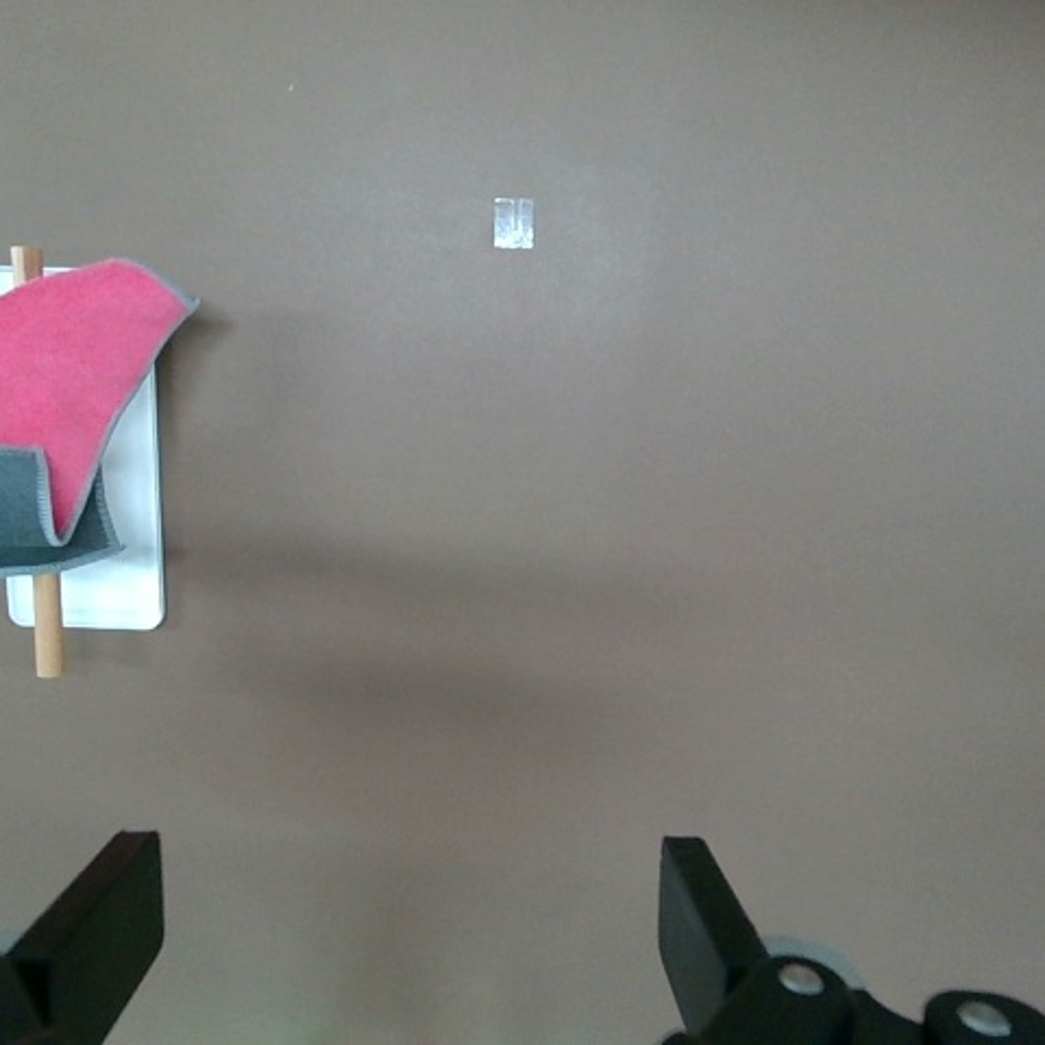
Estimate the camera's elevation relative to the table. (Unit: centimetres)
roughly 56.9 cm
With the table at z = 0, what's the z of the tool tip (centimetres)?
roughly 41.9 cm
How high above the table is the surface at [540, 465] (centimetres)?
roughly 0.0 cm
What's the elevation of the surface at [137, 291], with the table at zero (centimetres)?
roughly 7.5 cm
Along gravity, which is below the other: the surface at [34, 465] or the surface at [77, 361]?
the surface at [77, 361]
